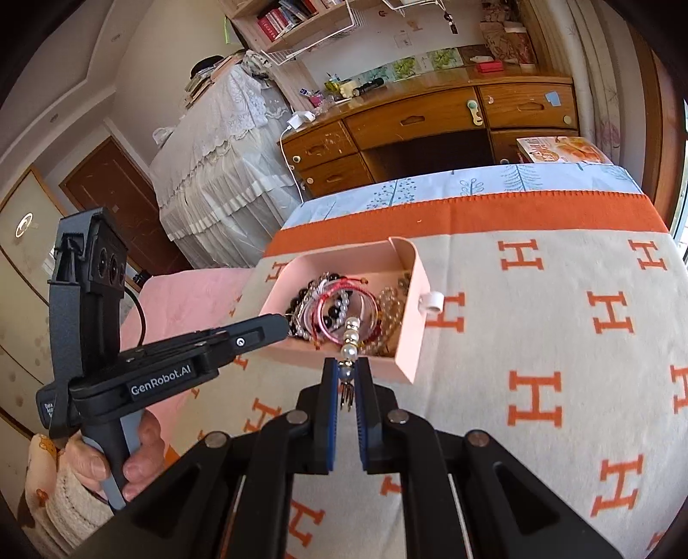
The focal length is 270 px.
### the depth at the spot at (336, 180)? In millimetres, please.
The camera is 1084mm from the spot at (336, 180).

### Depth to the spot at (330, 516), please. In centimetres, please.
Its depth is about 16.4cm.

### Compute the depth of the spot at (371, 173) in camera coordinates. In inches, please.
Somewhere near 39.2in.

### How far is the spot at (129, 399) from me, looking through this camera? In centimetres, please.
7.8cm from the camera.

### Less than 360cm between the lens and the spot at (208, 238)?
yes

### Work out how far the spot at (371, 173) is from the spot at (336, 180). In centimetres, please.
It comes to 17.4cm.

